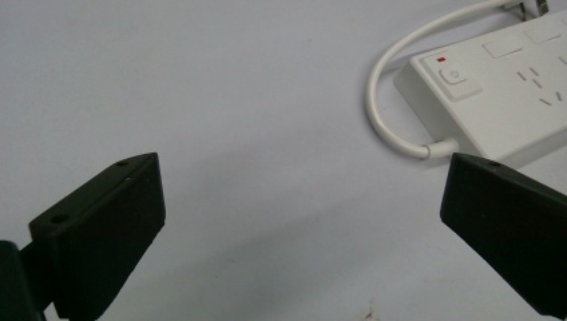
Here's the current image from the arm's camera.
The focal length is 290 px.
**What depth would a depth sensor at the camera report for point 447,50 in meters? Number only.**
0.20

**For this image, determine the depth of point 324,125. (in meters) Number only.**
0.20

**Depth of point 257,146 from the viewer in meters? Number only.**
0.18

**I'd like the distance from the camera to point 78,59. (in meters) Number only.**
0.20

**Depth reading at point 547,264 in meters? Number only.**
0.07

